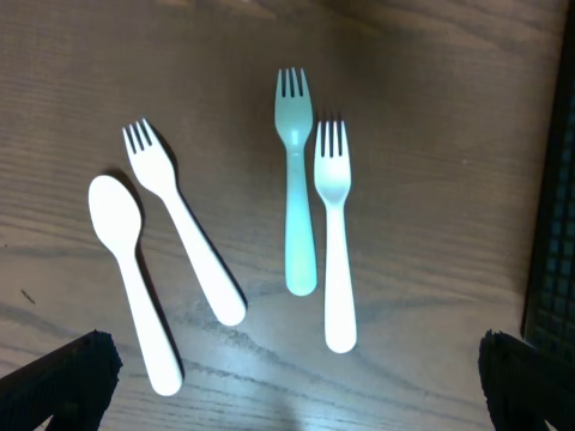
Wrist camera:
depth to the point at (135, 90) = 10.9 inches
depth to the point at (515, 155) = 10.9 inches
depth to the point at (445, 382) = 11.0 inches
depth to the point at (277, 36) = 10.9 inches
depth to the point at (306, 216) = 10.9 inches
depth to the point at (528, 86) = 10.8 inches
